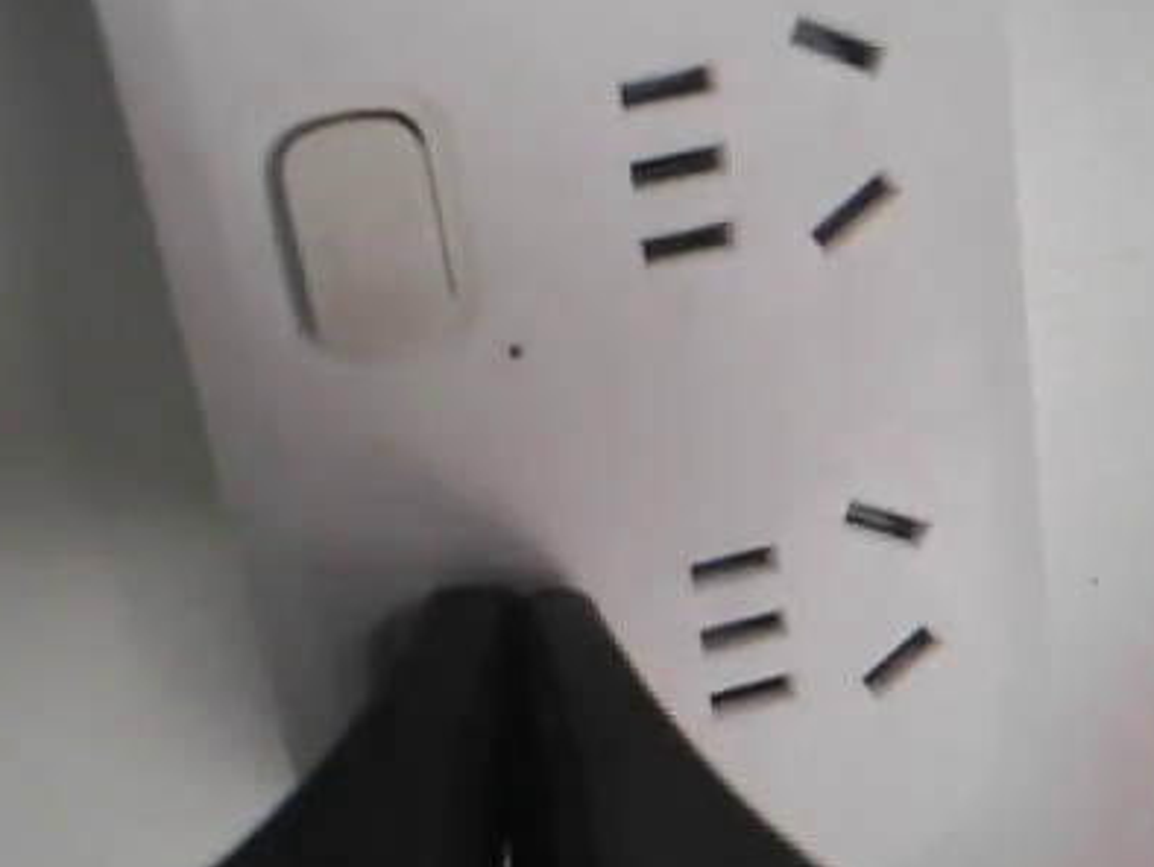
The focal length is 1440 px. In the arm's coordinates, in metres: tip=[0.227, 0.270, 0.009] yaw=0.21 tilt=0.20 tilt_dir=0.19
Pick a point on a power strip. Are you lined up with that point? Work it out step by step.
Power strip: at (563, 74)
Spot straight below the gripper: (462, 656)
Error right in the image ≈ 0.005 m
Error up in the image ≈ 0.056 m
Image right, in the arm's axes = (cos(yaw), sin(yaw)) = (cos(0.21), sin(0.21)) = (0.978, 0.208)
Image up, in the arm's axes = (-sin(yaw), cos(yaw)) = (-0.208, 0.978)
Move = error right × image right + error up × image up = 0.005 × (0.978, 0.208) + 0.056 × (-0.208, 0.978) = (-0.007, 0.056) m
Target = tip + move = (0.227, 0.270) + (-0.007, 0.056) = (0.220, 0.326) m
Length of the move = √((-0.007)² + 0.056²) = 0.056 m
Lined up (within 0.02 m)? 0.056 ≥ 0.02, so no
